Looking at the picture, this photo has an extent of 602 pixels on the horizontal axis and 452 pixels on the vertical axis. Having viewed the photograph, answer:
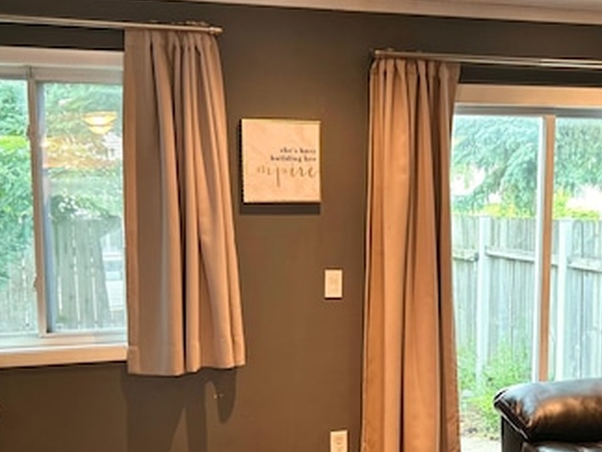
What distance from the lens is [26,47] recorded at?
3.54 m

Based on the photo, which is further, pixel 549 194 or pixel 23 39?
pixel 549 194

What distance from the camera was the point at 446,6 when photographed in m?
3.93

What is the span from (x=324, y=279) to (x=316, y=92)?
834mm

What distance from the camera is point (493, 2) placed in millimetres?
3954

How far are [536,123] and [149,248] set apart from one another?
6.54ft

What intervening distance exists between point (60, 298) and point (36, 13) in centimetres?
115

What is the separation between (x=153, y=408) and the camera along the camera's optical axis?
3668 millimetres

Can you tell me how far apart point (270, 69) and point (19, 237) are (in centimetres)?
127

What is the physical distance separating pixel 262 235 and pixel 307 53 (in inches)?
32.3

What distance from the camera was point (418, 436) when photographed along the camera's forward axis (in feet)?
12.6

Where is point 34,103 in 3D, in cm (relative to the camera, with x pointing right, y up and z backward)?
(-108, 49, -362)

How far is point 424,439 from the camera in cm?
383

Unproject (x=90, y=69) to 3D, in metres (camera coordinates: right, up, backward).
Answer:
(-0.86, 0.64, -3.65)

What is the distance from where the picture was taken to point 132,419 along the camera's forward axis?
3.65 meters

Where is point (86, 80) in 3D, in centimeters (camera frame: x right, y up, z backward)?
(-89, 59, -367)

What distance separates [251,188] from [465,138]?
112 centimetres

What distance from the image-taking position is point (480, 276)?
422 cm

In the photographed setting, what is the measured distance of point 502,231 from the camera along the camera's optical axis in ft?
13.9
